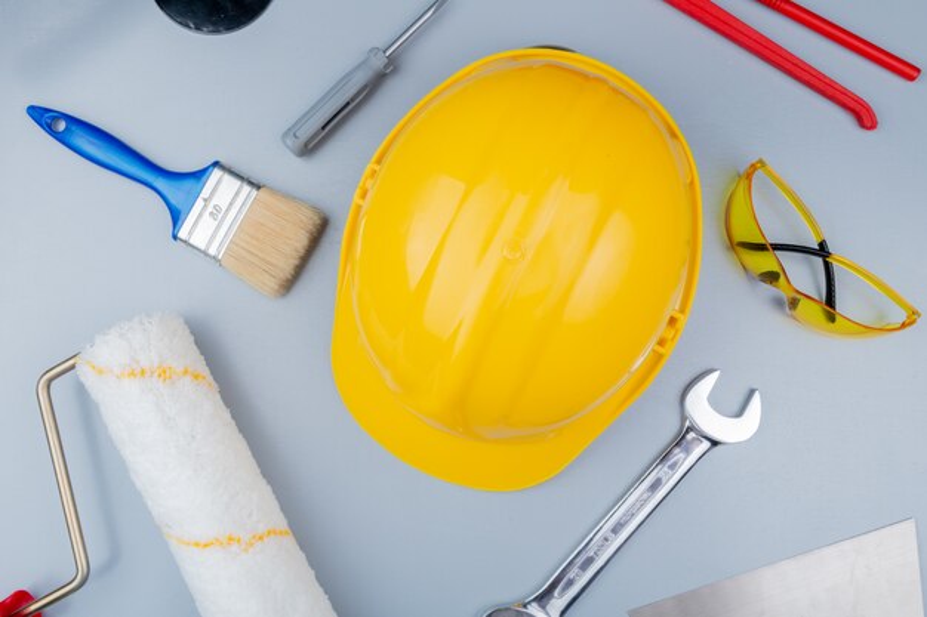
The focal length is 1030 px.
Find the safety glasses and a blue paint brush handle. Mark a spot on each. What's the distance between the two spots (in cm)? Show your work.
Safety glasses: at (778, 275), depth ≈ 74.0 cm
Blue paint brush handle: at (123, 160), depth ≈ 74.9 cm
Gap in the image plane ≈ 48.1 cm
Depth gap = 74.9 - 74.0 = 0.9 cm
Total distance = √(gap in the image plane² + depth gap²) = √(48.1² + 0.9²) = 48.1 cm
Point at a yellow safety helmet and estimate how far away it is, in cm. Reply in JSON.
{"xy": [516, 268], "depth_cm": 60.8}
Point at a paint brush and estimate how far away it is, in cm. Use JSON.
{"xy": [208, 206], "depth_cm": 75.0}
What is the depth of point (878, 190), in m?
0.783
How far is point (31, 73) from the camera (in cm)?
77.4
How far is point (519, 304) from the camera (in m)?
0.611
